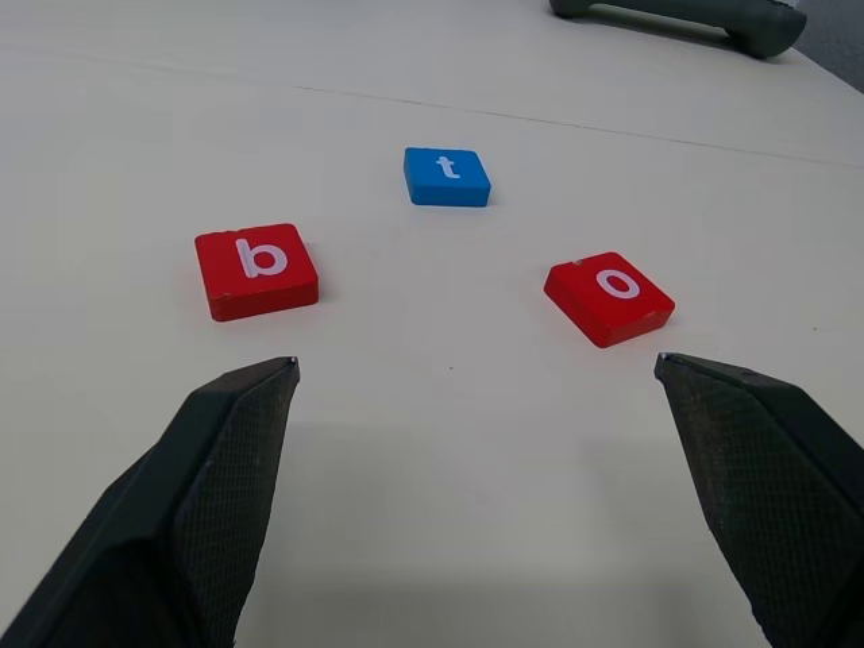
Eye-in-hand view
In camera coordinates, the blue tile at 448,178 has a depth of 8.5 inches.
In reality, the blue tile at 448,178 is 1.4 inches wide.
